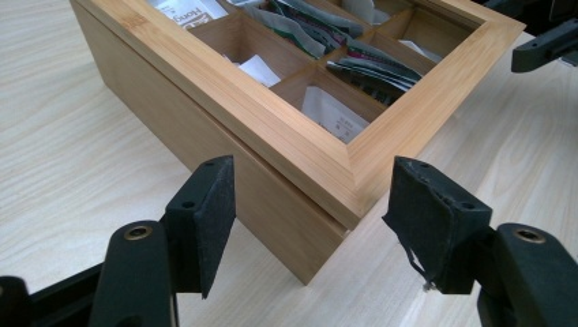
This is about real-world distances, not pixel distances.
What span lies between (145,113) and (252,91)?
12.5cm

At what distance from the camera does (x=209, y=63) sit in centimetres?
13.4

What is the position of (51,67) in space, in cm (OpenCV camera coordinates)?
(-20.2, -8.2, 24.9)

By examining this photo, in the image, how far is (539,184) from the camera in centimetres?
25.2

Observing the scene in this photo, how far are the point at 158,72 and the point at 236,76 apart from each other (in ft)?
0.173

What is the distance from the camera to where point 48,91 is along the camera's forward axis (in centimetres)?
23.3

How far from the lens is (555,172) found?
0.864 feet

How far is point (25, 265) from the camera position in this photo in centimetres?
16.0

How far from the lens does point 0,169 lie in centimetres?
19.0

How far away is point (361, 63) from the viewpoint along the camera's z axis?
0.173m

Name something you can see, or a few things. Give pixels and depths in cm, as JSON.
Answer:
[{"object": "box", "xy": [286, 136], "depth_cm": 10.5}]

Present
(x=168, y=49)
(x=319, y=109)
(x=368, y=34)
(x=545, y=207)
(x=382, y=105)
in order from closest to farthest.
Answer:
(x=168, y=49) → (x=382, y=105) → (x=319, y=109) → (x=368, y=34) → (x=545, y=207)

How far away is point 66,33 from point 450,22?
34.5 cm

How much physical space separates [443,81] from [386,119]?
6.1 centimetres

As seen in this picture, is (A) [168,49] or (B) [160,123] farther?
(B) [160,123]

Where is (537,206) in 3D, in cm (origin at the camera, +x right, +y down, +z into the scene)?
(20.1, 3.5, 23.7)

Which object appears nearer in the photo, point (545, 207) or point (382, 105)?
point (382, 105)

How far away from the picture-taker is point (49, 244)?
0.168m
